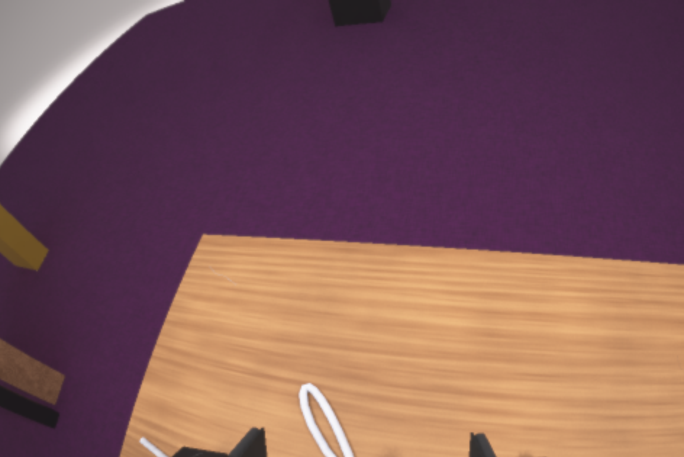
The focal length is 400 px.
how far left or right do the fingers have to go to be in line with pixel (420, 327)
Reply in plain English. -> Should be 2.3 cm right.
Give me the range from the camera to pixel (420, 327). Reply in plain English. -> The camera is 20.8 cm from pixel (420, 327).
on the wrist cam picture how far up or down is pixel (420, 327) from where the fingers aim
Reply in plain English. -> You need 2.7 cm up.
